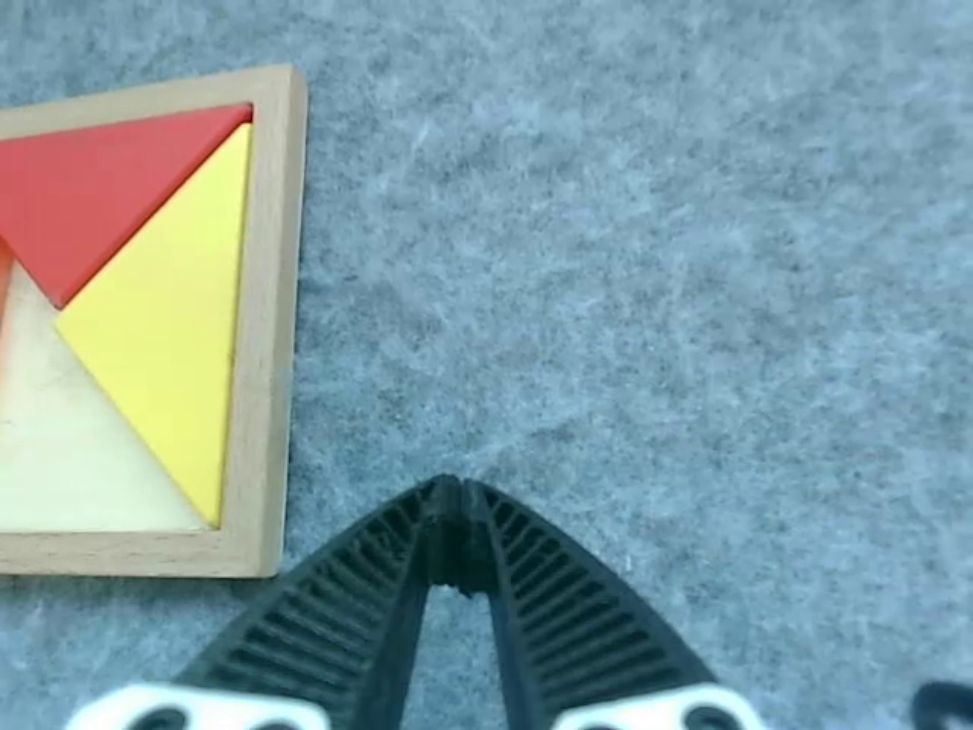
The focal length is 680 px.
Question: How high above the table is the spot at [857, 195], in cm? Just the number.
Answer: 0.0

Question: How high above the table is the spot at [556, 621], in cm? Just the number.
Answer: 4.6

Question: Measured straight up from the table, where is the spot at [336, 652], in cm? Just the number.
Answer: 5.6

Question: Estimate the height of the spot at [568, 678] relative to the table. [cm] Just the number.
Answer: 5.3

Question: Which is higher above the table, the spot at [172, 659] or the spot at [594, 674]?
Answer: spot at [594, 674]

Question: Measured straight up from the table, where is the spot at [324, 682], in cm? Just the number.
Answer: 6.0

